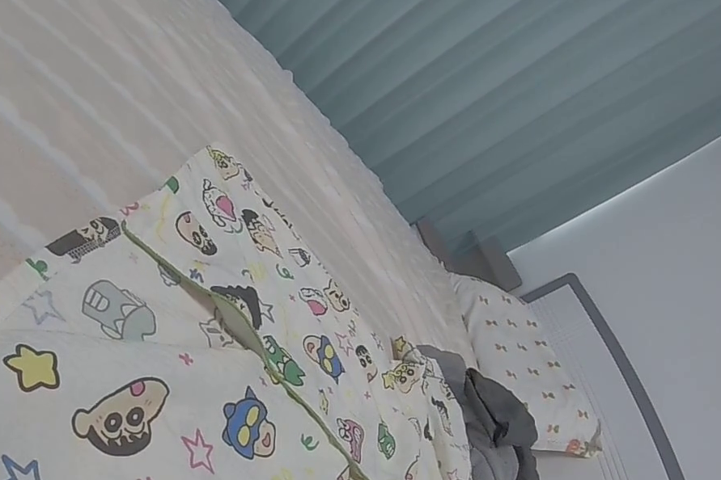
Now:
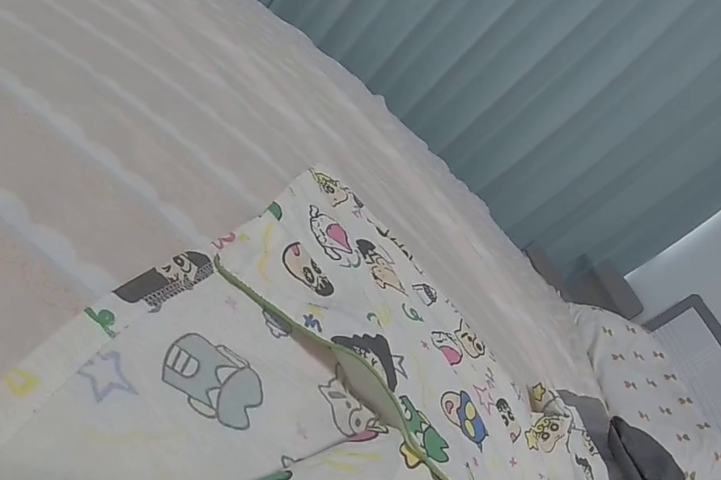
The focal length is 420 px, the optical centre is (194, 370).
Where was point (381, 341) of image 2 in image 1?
[251, 291]
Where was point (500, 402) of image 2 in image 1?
[359, 348]
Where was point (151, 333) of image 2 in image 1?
[74, 278]
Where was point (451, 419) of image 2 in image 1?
[311, 356]
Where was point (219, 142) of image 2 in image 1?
[130, 122]
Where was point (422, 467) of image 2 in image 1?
[280, 386]
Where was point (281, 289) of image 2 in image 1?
[173, 248]
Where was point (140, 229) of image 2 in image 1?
[64, 198]
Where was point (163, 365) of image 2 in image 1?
[83, 302]
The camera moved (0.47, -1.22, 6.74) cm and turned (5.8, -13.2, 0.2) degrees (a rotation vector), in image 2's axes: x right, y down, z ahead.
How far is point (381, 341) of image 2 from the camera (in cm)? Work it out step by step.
In image 1: (251, 291)
Lens distortion: too large to triangulate
Depth by eye ≈ 23.8 cm
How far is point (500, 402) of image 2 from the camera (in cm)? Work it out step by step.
In image 1: (359, 348)
Lens distortion: too large to triangulate
Depth by eye ≈ 33.8 cm
